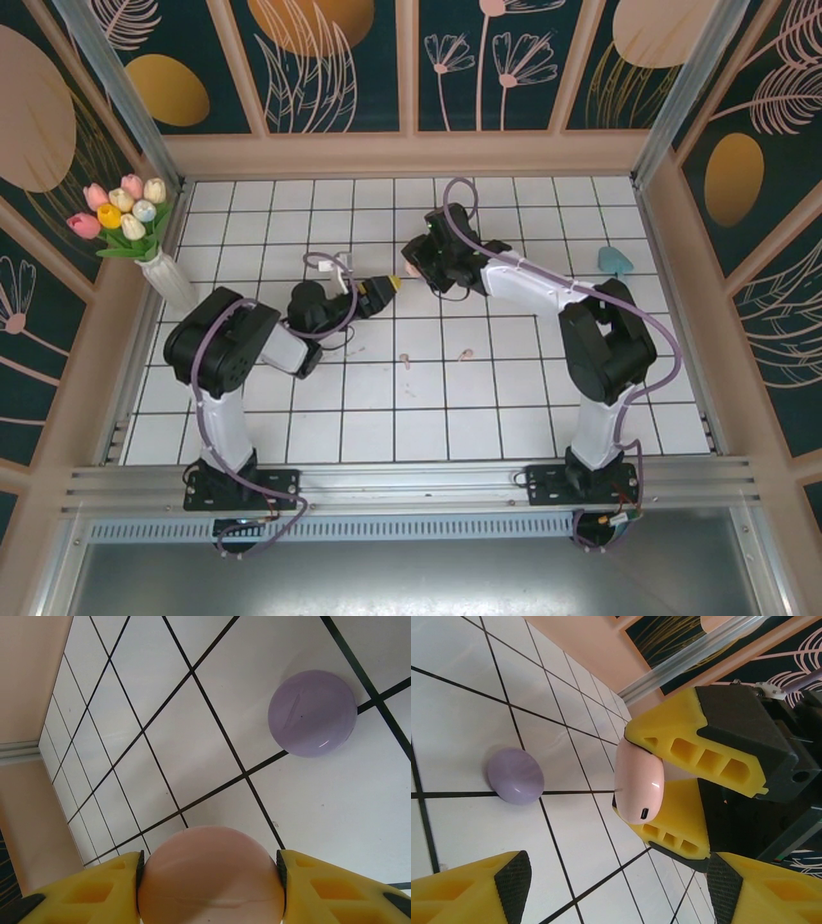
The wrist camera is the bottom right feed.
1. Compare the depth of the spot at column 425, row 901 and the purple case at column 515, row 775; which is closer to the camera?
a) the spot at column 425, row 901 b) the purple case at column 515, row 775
a)
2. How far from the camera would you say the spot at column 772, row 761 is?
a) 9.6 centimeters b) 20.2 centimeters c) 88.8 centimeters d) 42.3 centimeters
a)
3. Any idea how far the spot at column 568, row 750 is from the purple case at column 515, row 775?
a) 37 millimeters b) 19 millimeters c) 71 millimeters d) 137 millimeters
d)
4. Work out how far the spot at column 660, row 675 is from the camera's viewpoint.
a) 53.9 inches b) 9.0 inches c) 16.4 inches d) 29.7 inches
d)
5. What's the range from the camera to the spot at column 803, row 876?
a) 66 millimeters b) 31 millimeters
a)
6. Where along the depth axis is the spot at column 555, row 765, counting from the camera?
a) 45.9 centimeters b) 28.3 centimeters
b)
